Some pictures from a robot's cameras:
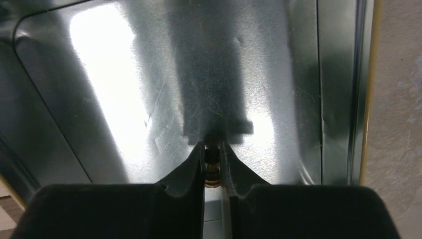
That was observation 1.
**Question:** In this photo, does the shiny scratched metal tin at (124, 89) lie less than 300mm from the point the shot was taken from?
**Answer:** yes

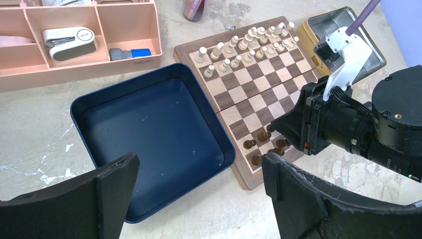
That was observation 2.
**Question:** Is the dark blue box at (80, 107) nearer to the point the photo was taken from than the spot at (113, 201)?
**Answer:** no

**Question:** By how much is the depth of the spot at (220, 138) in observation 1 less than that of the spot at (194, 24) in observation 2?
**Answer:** 283mm

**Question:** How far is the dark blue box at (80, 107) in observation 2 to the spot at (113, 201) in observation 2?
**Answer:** approximately 247mm

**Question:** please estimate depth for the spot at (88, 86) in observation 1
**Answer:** approximately 141mm

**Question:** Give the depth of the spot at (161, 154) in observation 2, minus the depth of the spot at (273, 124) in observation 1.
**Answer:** 196mm

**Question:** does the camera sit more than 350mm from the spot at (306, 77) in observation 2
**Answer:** yes

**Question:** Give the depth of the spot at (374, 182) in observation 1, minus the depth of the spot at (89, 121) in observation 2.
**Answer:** -149mm

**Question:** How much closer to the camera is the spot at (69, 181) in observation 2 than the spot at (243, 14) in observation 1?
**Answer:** 33mm

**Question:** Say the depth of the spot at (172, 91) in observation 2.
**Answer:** approximately 385mm

